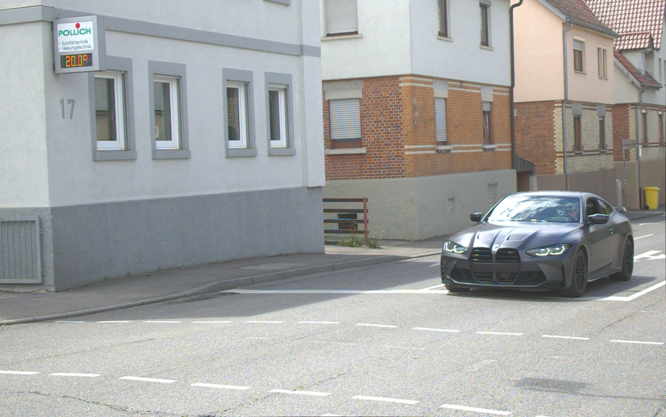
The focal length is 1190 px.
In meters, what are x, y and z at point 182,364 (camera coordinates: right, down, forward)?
(-1.27, 1.36, 10.17)

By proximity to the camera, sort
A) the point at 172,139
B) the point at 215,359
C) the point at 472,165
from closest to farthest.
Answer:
the point at 215,359 → the point at 172,139 → the point at 472,165

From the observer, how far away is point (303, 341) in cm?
1157

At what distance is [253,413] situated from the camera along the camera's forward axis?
790 centimetres

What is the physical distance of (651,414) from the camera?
313 inches

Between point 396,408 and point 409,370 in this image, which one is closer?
point 396,408

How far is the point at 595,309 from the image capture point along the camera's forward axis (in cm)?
1466

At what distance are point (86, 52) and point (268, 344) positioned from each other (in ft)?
25.9

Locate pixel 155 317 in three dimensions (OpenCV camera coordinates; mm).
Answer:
(-2214, 1415, 15041)

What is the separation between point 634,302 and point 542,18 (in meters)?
30.8

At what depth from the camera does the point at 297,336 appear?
39.8ft

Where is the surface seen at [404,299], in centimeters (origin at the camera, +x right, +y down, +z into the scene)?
(101, 128, 1621)

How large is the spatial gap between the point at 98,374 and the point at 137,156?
1002 centimetres

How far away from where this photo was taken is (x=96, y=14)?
1860cm

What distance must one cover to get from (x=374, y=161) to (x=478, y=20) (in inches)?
244

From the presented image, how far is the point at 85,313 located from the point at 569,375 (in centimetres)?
791

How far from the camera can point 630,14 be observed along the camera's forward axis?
6182 centimetres

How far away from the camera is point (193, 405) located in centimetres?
822

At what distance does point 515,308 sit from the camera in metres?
14.7

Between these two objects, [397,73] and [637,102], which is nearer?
[397,73]

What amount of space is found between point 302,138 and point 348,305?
9817 millimetres

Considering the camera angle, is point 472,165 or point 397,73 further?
point 472,165

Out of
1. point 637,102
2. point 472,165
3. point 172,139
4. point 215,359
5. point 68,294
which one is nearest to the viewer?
point 215,359
